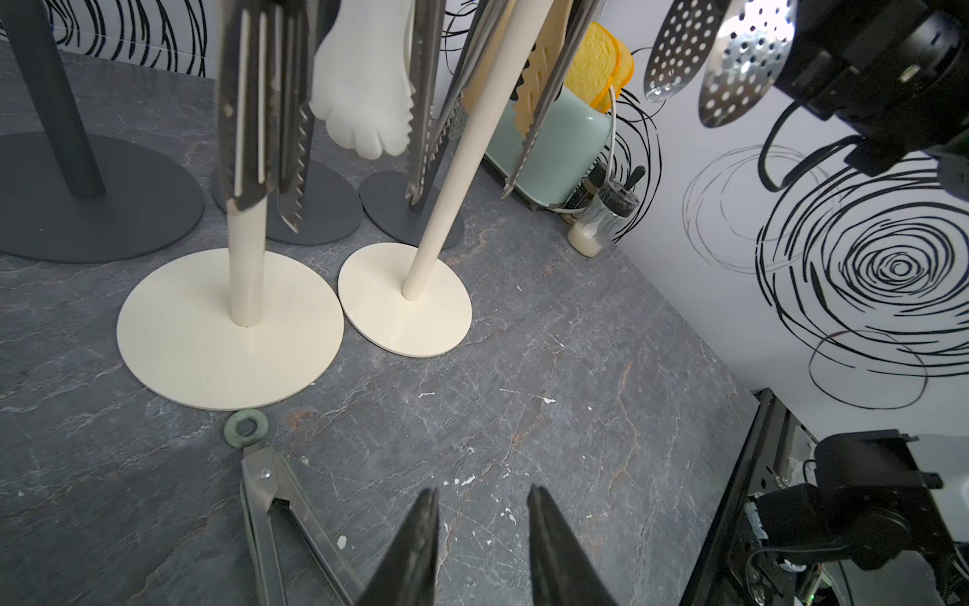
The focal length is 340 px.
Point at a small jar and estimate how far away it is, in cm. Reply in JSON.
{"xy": [613, 203], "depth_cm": 52.7}
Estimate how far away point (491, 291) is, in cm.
42.2
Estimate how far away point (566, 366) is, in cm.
40.3
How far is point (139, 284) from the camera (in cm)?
24.4
